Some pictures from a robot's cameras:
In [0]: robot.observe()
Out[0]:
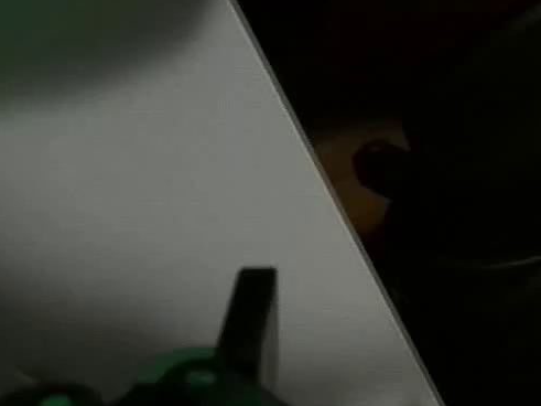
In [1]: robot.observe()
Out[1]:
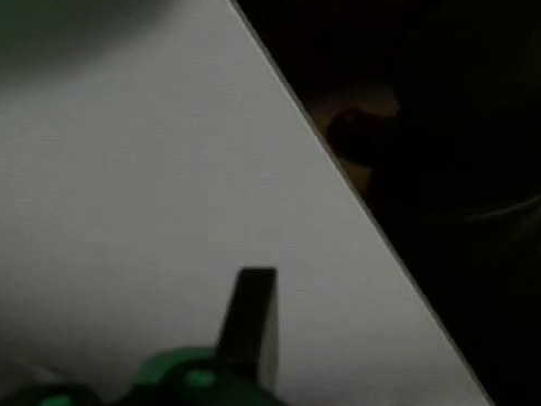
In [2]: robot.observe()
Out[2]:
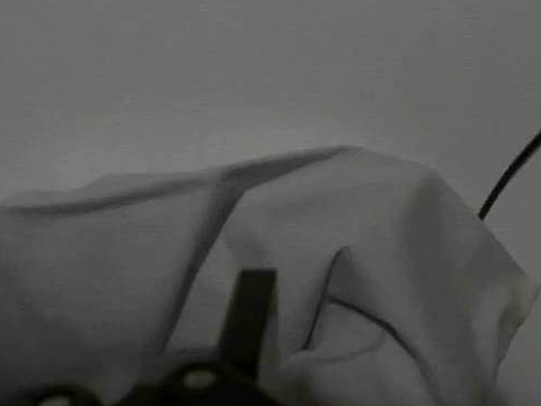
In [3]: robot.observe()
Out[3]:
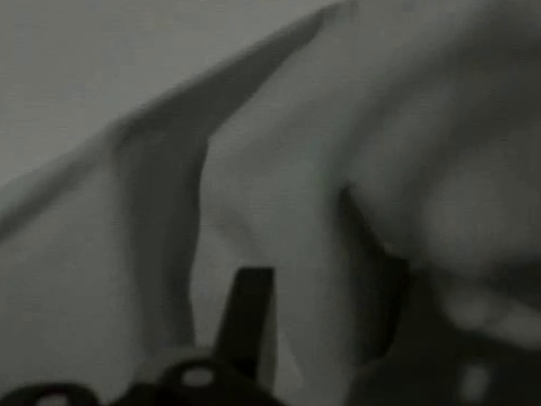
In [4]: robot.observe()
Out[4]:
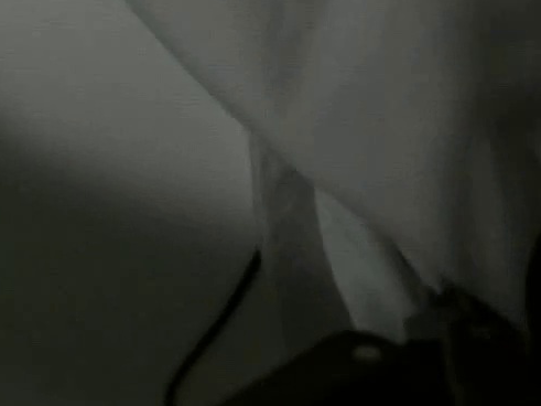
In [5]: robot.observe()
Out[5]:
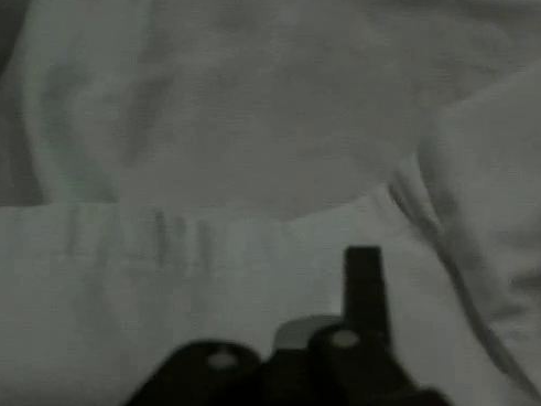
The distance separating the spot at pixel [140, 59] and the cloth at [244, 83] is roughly 26 millimeters.
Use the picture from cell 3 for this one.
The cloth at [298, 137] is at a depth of 210 millimeters.
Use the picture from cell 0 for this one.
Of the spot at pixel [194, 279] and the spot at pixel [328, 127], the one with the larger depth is the spot at pixel [328, 127].
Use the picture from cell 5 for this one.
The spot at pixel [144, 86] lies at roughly 194 millimeters from the camera.
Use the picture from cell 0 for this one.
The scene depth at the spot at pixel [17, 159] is 501 millimeters.
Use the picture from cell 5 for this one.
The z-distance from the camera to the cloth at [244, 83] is 190 millimeters.
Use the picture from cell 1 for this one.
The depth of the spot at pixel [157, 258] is 496 millimeters.
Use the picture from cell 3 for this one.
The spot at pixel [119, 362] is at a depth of 227 millimeters.
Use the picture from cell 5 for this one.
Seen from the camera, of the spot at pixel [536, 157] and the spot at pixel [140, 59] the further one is the spot at pixel [140, 59].
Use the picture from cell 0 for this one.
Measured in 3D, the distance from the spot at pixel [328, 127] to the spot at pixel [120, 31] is 868 millimeters.
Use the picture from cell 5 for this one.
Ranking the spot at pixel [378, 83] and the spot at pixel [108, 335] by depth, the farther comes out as the spot at pixel [378, 83].
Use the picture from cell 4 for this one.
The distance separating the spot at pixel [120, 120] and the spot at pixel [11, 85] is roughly 40 millimeters.
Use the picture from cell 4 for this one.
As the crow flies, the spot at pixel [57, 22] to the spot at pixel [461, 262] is 194 millimeters.
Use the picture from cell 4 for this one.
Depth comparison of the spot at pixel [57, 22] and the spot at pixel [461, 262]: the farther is the spot at pixel [57, 22].
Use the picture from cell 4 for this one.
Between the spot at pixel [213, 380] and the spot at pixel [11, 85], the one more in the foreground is the spot at pixel [11, 85].
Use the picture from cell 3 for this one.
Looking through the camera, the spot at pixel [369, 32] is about 213 millimeters away.
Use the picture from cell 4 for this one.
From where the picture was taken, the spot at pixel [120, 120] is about 302 millimeters away.
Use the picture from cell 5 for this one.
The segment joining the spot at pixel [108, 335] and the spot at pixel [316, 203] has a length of 55 millimeters.
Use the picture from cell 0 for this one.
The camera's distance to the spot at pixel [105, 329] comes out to 522 millimeters.
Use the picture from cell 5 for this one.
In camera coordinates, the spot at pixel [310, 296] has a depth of 156 millimeters.
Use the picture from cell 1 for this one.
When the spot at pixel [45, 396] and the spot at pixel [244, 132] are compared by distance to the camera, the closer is the spot at pixel [45, 396].
